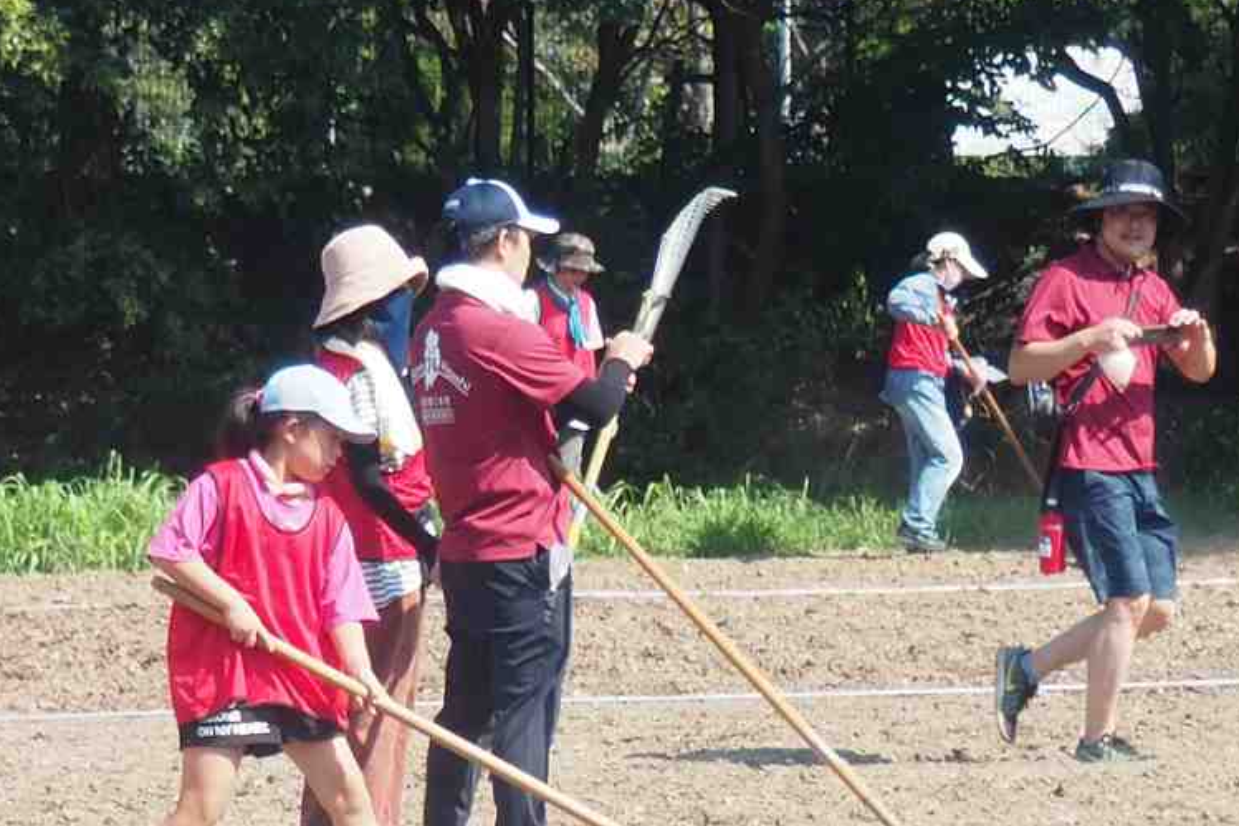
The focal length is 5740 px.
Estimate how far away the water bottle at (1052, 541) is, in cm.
1910.9
